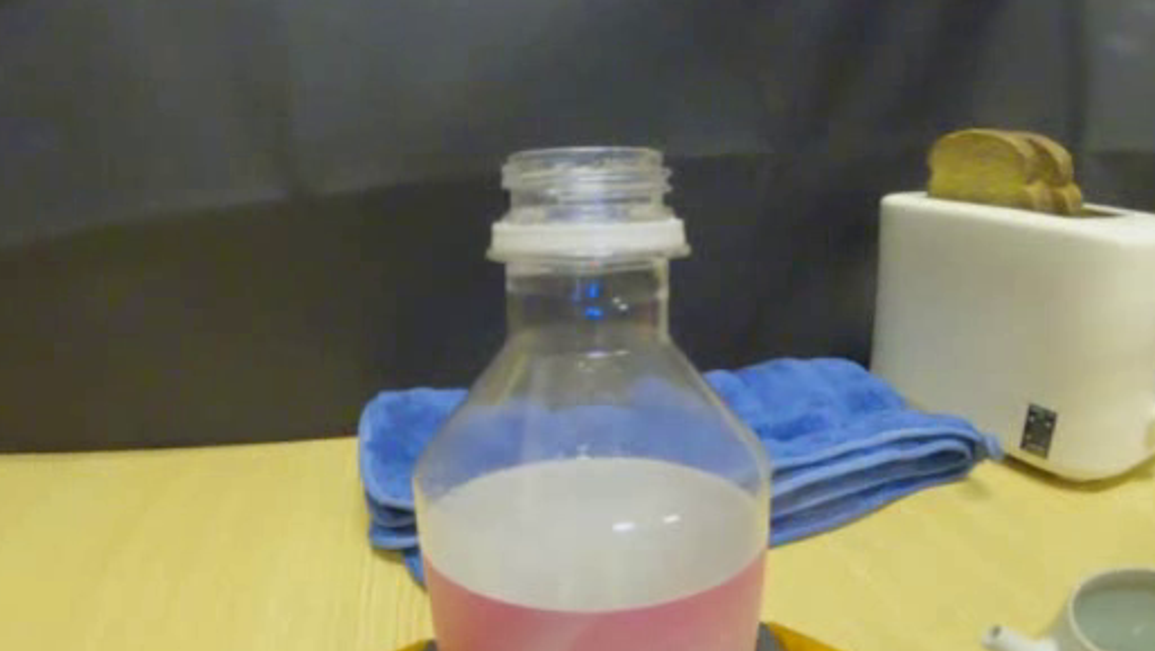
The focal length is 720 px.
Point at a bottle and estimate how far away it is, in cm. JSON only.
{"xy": [591, 469], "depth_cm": 9.9}
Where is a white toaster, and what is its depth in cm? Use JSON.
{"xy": [1041, 307], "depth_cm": 34.5}
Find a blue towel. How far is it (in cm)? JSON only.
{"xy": [861, 447], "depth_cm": 36.9}
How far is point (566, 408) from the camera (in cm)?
10.4
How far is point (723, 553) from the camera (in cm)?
10.2
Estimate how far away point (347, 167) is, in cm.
42.0
